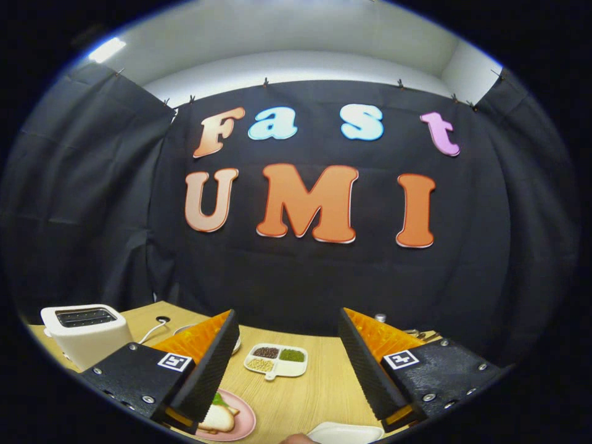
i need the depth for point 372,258 701 mm
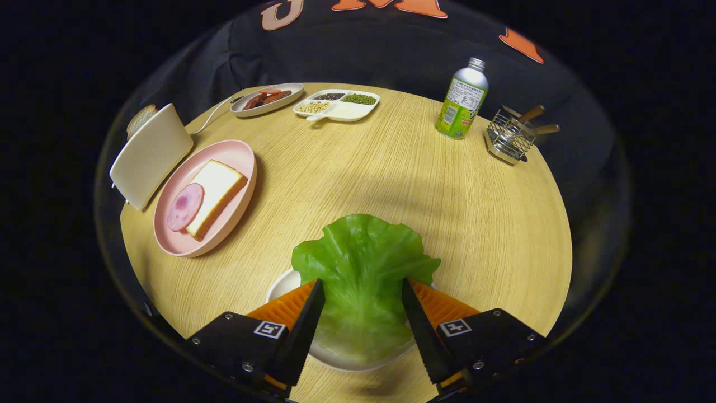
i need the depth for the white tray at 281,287 151 mm
